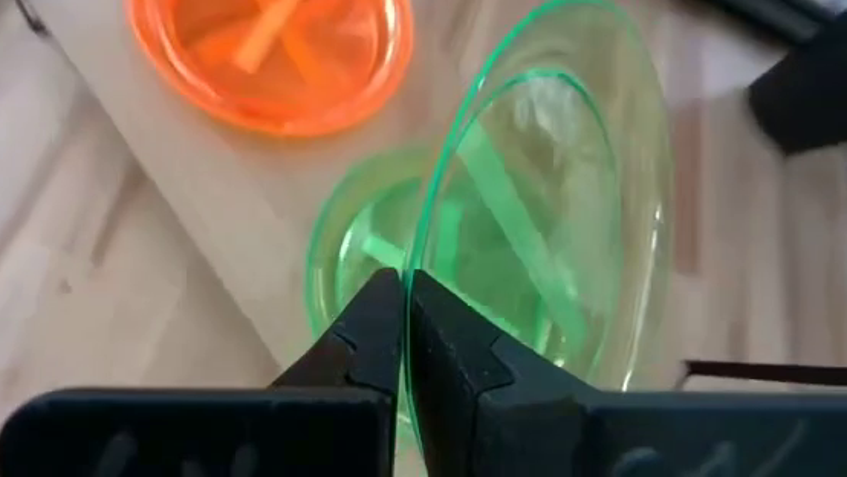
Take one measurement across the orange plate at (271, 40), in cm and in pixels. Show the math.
Actual size ≈ 16.7 cm
Edge pixels: (133, 31), (412, 31)
Size in the image = 412 - 133 = 279 px
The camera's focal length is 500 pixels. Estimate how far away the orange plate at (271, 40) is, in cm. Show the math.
Depth = focal length · actual size / size in the image = 500 · 16.7 / 279 = 29.9 cm
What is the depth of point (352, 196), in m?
0.288
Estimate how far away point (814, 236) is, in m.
0.465
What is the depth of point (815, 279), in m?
0.446
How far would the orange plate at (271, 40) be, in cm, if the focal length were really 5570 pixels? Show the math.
Depth = focal length · actual size / size in the image = 5570 · 16.7 / 279 = 333.4 cm
